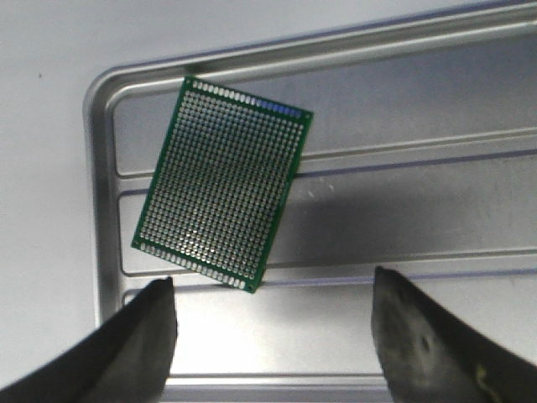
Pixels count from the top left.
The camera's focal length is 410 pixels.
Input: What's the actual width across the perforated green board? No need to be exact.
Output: Around 0.06 meters
